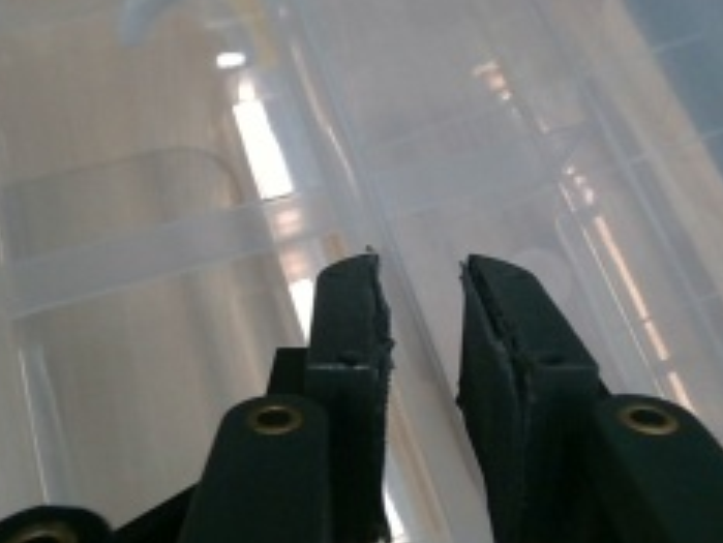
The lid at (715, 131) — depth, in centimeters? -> around 36.4 centimeters
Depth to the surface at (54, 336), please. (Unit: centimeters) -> around 28.2 centimeters
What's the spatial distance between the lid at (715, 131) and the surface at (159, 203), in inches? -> around 11.5 inches
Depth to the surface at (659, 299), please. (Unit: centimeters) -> around 32.3 centimeters
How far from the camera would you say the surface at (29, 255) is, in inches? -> around 11.5 inches
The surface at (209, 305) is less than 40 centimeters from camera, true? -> yes
